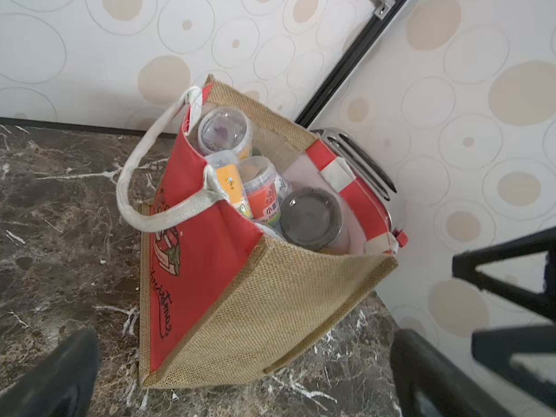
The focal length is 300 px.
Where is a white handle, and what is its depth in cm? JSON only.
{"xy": [200, 202], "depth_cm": 25.5}
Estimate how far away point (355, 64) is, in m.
0.766
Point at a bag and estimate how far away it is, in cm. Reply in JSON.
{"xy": [242, 297], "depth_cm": 25.5}
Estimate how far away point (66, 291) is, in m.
0.358
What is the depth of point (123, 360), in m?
0.343
